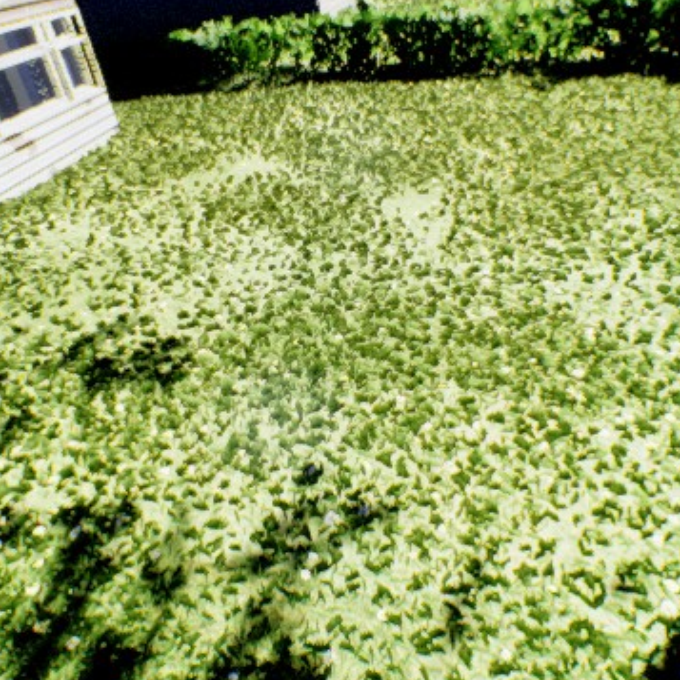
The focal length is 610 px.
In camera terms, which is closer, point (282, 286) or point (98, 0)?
point (282, 286)

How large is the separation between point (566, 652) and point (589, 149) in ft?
27.0

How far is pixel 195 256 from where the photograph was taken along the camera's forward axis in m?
7.69

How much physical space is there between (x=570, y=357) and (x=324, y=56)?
12413 mm

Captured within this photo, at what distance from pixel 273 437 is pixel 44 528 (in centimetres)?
173

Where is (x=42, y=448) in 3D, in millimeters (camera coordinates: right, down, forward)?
(-2405, 852, 4991)

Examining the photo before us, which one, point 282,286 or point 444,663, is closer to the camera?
point 444,663

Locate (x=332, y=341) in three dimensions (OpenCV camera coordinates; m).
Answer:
(-0.08, -0.01, 5.89)

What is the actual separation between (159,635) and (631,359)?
14.4ft

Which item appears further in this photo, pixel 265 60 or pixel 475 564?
pixel 265 60

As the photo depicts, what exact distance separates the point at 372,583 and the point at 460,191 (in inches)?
246

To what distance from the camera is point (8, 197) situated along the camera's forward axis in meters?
9.66

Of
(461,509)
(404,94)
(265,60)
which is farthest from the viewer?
(265,60)

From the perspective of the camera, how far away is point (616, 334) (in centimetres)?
587

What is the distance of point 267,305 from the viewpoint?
651 centimetres

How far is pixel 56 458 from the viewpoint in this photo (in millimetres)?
4975

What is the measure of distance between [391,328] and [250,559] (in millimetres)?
2682

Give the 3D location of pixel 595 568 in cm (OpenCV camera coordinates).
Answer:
(156, 137, 397)

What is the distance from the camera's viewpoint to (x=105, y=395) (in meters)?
5.48

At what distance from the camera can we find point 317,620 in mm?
3766

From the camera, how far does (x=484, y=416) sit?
513 cm

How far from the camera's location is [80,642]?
3689mm

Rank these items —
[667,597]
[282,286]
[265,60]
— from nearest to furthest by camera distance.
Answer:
[667,597] < [282,286] < [265,60]
